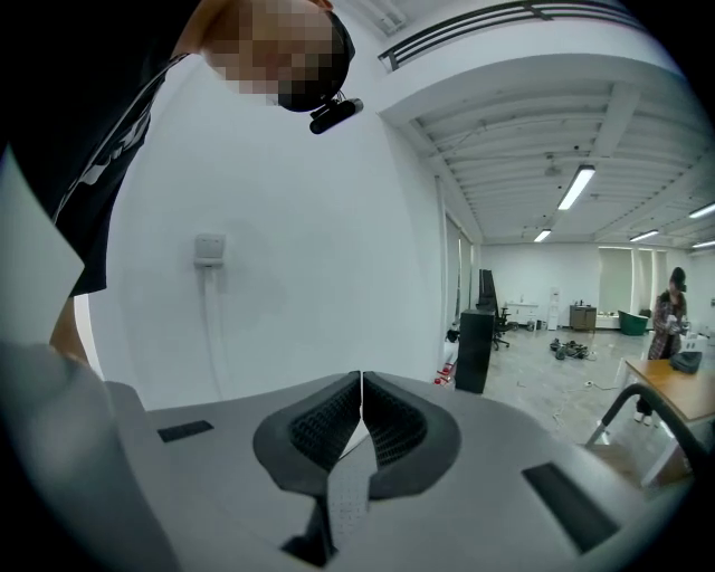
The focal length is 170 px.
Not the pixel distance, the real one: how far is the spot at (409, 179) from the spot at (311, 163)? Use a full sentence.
The real-world distance between the spot at (409, 179) and the spot at (311, 163) is approximately 92.2 cm.
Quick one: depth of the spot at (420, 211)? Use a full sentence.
Measured from the camera, the spot at (420, 211) is 132.7 cm away.
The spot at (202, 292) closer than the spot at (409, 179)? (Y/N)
Y.
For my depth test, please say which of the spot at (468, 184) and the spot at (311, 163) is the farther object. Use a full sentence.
Of the spot at (468, 184) and the spot at (311, 163), the one with the larger depth is the spot at (468, 184).
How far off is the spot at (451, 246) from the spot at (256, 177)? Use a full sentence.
Between the spot at (256, 177) and the spot at (451, 246), the distance is 304.2 cm.
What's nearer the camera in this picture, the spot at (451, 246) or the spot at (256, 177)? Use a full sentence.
Between the spot at (451, 246) and the spot at (256, 177), the one that comes first in depth is the spot at (256, 177).
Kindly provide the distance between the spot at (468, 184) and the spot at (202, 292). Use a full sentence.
A straight line from the spot at (468, 184) to the spot at (202, 292) would be 307.1 cm long.
